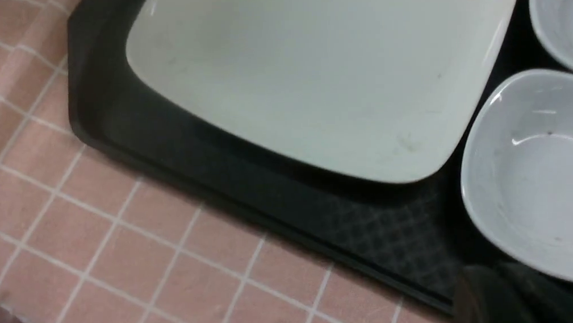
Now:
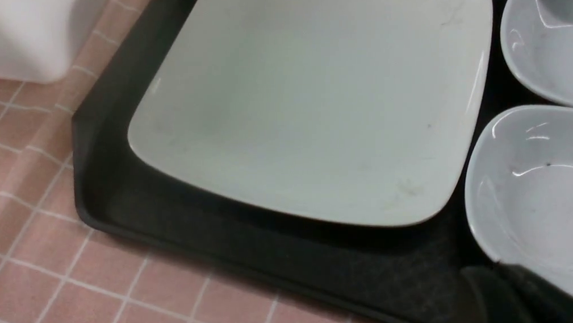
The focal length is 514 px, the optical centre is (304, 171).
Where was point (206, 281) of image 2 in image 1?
[197, 212]
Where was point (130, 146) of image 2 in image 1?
[127, 60]
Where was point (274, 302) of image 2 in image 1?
[261, 241]
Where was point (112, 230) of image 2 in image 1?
[104, 149]
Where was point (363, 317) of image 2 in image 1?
[345, 265]
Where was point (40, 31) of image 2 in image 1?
out of view
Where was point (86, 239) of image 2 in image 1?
[78, 154]
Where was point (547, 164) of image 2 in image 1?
[548, 132]
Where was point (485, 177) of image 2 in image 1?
[485, 141]
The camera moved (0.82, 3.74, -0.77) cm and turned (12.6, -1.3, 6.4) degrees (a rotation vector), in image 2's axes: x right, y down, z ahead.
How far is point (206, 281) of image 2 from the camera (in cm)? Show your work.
Same point in image 1: (197, 212)
Lens distortion: small
Without the rotation = (197, 212) rotated by (-12.6, 1.3, -6.4) degrees = (216, 341)
Disparity in y = 341 − 281 = 60 px
Pixels from centre = 341 − 171 = 170 px
Depth = (focal length × move down − pixels from centre × move ahead) / disparity = (514 × 3.74 − 170 × (-0.77)) / 60 = (1922.36 − (-130.9)) / 60 = 2053.26 / 60 = 34.2 cm
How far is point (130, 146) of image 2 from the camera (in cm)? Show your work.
Same point in image 1: (127, 60)
Lens distortion: small
Without the rotation = (127, 60) rotated by (-12.6, 1.3, -6.4) degrees = (138, 194)
Disparity in y = 194 − 146 = 48 px
Pixels from centre = 194 − 171 = 23 px
Depth = (focal length × move down − pixels from centre × move ahead) / disparity = (514 × 3.74 − 23 × (-0.77)) / 48 = (1922.36 − (-17.71)) / 48 = 1940.07 / 48 = 40.4 cm
